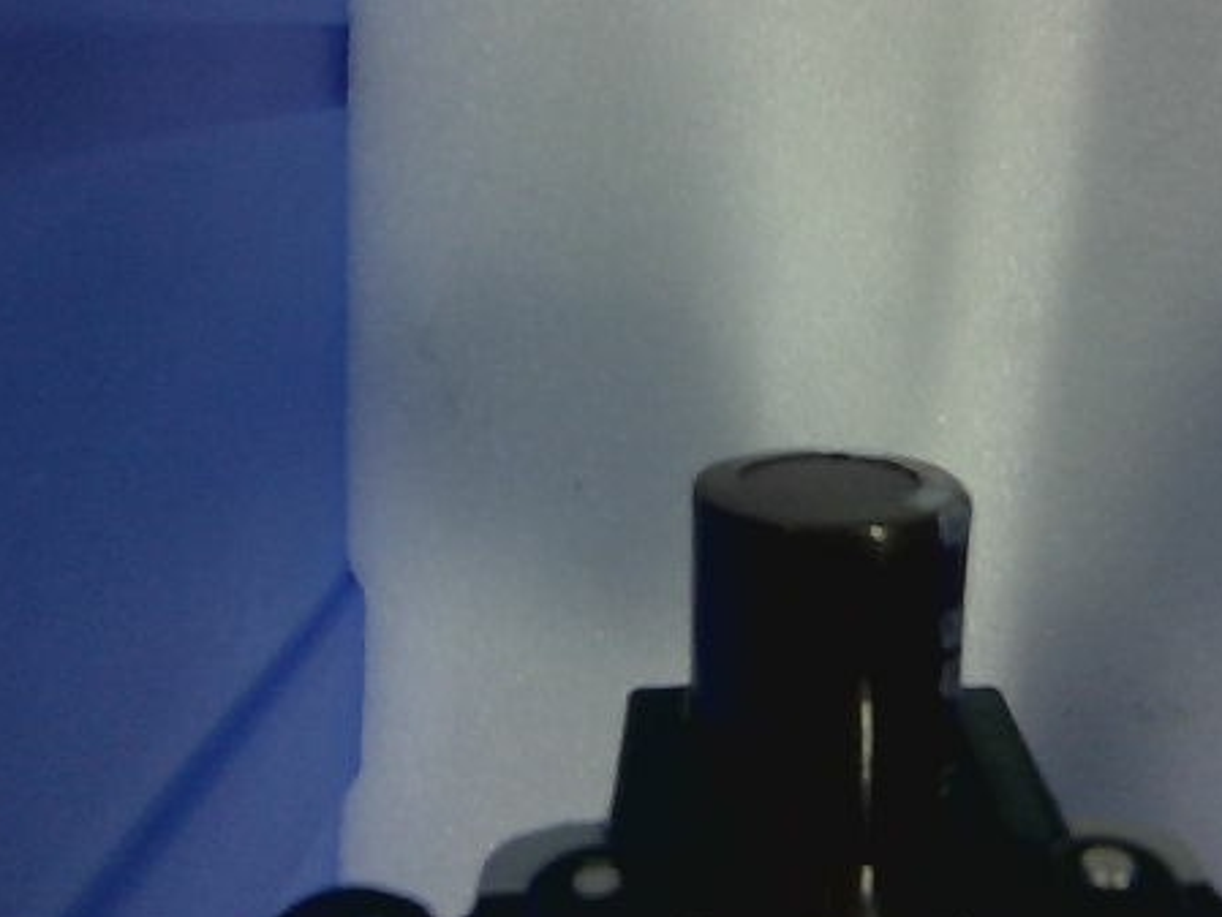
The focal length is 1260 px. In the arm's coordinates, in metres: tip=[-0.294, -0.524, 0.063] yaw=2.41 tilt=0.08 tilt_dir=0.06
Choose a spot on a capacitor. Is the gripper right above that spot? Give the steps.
Capacitor: pixel (828, 681)
Going straight down, the gripper lands at: (810, 596)
Error right in the picture ~ 0.001 m
Error up in the picture ~ 0.029 m, ignoring height (the point only appears below the landing spot because of the viewpoint)
Picture right, in the arm's axes = (cos(yaw), sin(yaw)) = (cos(2.41), sin(2.41)) = (-0.744, 0.668)
Picture up, in the arm's axes = (-sin(yaw), cos(yaw)) = (-0.668, -0.744)
Move = error right * picture right + error up * picture up = 0.001 * (-0.744, 0.668) + 0.029 * (-0.668, -0.744) = (-0.020, -0.021) m
Target = tip + move = (-0.294, -0.524) + (-0.020, -0.021) = (-0.314, -0.545) m
Distance to move = sqrt((-0.020)**2 + (-0.021)**2) = 0.029 m
Lined up (within 0.02 m)? 0.029 >= 0.02, so no
